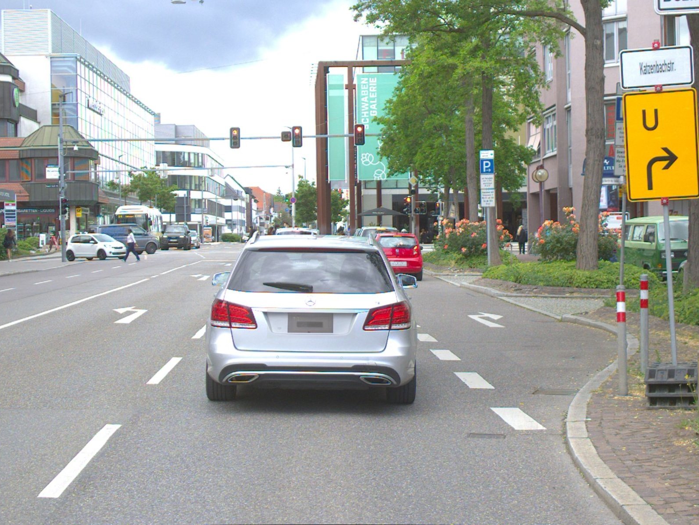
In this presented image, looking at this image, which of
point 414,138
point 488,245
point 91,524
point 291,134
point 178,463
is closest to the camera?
point 91,524

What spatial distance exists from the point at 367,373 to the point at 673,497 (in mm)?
3805

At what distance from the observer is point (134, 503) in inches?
335

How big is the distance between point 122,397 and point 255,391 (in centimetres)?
211

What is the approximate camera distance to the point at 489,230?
5361 cm

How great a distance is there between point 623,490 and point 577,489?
44 centimetres

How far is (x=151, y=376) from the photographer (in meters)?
15.4

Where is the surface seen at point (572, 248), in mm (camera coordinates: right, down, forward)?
(5554, -347, 37497)

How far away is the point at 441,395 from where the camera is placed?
1416cm

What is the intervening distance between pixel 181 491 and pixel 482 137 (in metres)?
49.0

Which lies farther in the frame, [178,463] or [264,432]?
[264,432]

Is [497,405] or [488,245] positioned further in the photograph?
[488,245]

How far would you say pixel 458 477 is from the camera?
9492mm

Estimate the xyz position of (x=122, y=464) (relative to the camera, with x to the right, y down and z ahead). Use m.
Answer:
(-1.48, 1.31, 9.78)

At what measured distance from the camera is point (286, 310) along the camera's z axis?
472 inches

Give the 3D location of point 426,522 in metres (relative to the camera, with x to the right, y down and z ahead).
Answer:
(0.41, 1.38, 8.04)

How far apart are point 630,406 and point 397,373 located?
2166mm

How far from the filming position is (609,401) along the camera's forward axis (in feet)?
42.5

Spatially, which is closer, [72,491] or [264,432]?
[72,491]

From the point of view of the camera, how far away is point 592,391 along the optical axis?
48.3 ft

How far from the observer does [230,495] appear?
28.7 ft

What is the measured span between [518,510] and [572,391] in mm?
6492

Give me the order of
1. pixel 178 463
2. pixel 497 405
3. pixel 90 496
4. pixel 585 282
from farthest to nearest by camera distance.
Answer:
1. pixel 585 282
2. pixel 497 405
3. pixel 178 463
4. pixel 90 496
